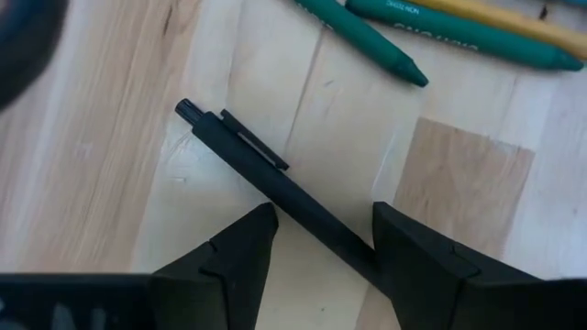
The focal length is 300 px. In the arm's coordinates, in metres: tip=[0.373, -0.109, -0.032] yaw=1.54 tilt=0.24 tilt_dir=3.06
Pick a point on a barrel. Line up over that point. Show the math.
Barrel: at (353, 247)
Going straight down, the gripper lands at: (323, 219)
Offset right in the picture: about 0.008 m
Offset up in the picture: about -0.004 m
Picture right, in the arm's axes = (cos(yaw), sin(yaw)) = (cos(1.54), sin(1.54)) = (0.031, 1.000)
Picture up, in the arm's axes = (-sin(yaw), cos(yaw)) = (-1.000, 0.031)
Move = offset right * picture right + offset up * picture up = 0.008 * (0.031, 1.000) + (-0.004) * (-1.000, 0.031) = (0.004, 0.008) m
Goal = tip + move = (0.373, -0.109) + (0.004, 0.008) = (0.377, -0.101) m
Distance to move = sqrt(0.004^2 + 0.008^2) = 0.009 m
Lined up before the move (within 0.02 m)? 0.009 < 0.02, so yes
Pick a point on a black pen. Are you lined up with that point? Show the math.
Black pen: at (266, 174)
Going straight down, the gripper lands at: (323, 219)
Offset right in the picture: about -0.019 m
Offset up in the picture: about 0.019 m
Picture right, in the arm's axes = (cos(yaw), sin(yaw)) = (cos(1.54), sin(1.54)) = (0.031, 1.000)
Picture up, in the arm's axes = (-sin(yaw), cos(yaw)) = (-1.000, 0.031)
Move = offset right * picture right + offset up * picture up = -0.019 * (0.031, 1.000) + 0.019 * (-1.000, 0.031) = (-0.020, -0.018) m
Goal = tip + move = (0.373, -0.109) + (-0.020, -0.018) = (0.353, -0.127) m
Distance to move = sqrt((-0.020)^2 + (-0.018)^2) = 0.027 m
Lined up (within 0.02 m)? 0.027 >= 0.02, so no
